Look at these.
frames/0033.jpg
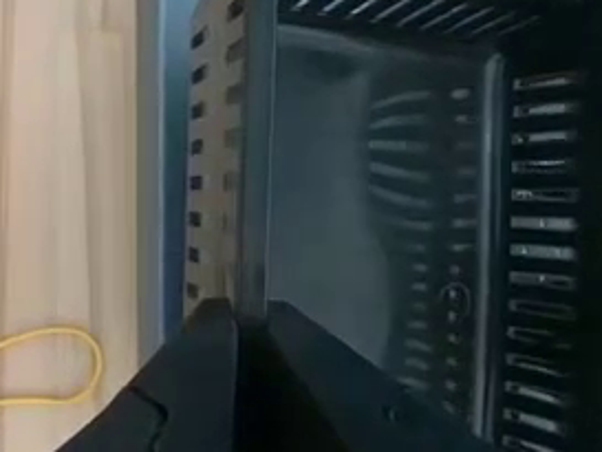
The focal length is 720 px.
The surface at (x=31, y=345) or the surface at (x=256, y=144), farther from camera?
surface at (x=31, y=345)

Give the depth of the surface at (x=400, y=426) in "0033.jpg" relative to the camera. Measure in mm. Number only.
70

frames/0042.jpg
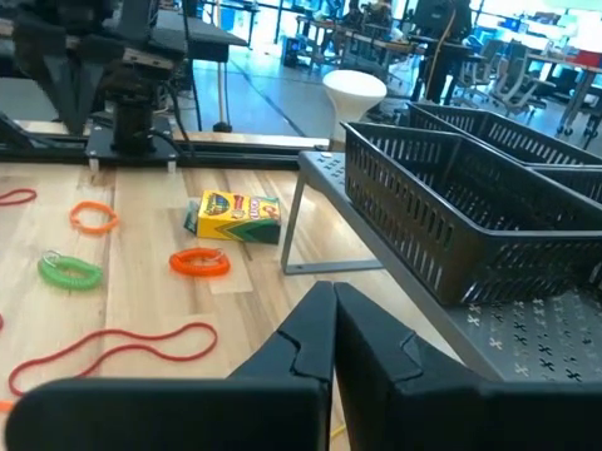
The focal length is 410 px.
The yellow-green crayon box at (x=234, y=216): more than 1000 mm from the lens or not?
nope

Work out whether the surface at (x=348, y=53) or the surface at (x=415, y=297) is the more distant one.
surface at (x=348, y=53)

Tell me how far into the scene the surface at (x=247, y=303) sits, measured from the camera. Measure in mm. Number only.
389

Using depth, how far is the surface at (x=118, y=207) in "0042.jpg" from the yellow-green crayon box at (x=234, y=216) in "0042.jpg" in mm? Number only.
151

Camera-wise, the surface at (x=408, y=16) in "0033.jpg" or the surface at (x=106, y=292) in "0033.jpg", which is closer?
surface at (x=408, y=16) in "0033.jpg"

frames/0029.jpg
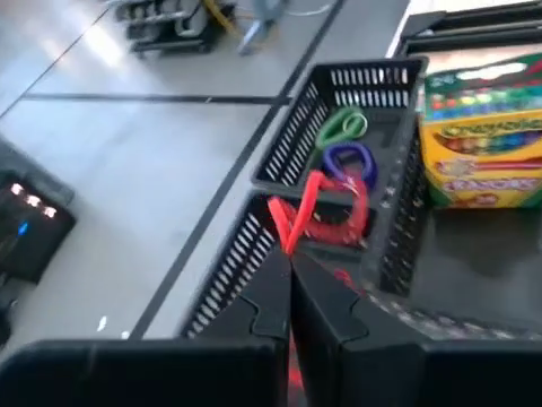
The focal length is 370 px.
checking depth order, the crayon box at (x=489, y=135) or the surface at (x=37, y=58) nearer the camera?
crayon box at (x=489, y=135)

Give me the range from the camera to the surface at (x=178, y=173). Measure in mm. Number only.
2090

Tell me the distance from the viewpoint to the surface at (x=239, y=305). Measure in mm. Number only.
71

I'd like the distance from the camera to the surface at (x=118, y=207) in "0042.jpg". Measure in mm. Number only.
502

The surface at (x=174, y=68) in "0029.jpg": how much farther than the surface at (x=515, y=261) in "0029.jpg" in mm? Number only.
2652

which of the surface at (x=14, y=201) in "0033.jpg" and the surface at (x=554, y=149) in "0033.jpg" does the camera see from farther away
surface at (x=14, y=201) in "0033.jpg"

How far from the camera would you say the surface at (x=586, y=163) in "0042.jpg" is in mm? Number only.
341

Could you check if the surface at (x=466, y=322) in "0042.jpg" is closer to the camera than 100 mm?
nope

